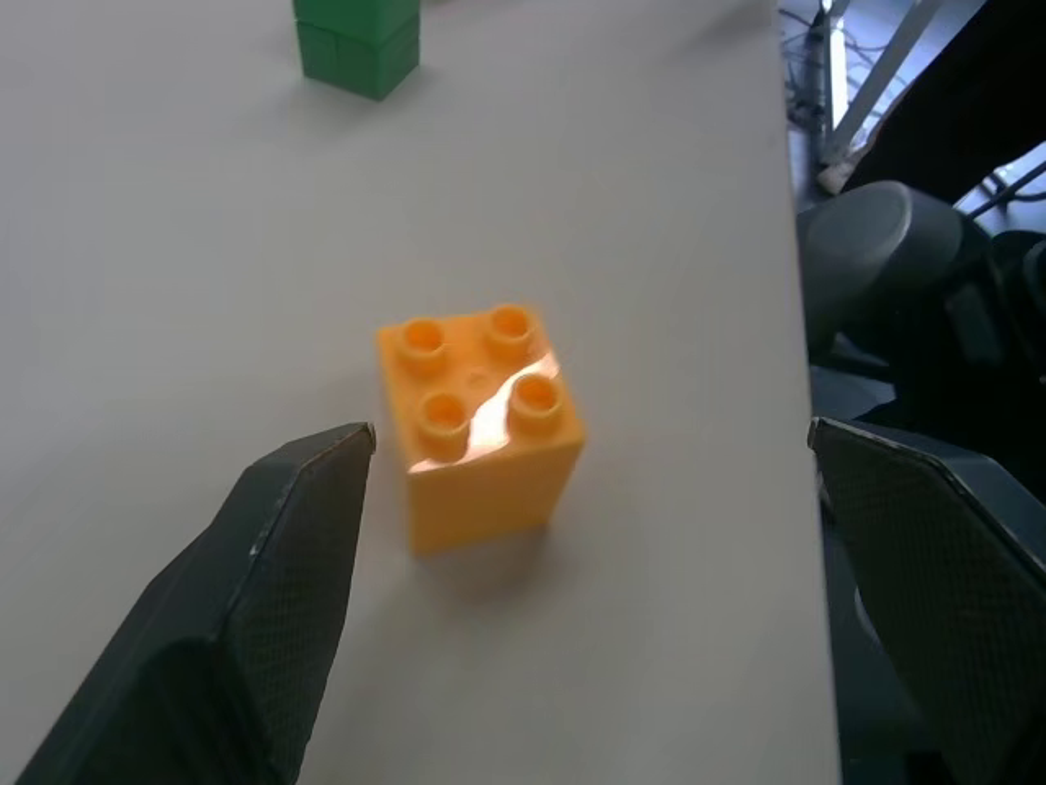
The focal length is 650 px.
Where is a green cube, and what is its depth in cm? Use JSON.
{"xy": [344, 61], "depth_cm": 19.2}
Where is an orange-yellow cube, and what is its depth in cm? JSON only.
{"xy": [481, 404], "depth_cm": 10.3}
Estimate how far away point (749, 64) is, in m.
0.239
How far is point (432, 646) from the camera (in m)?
0.106
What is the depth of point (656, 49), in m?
0.238
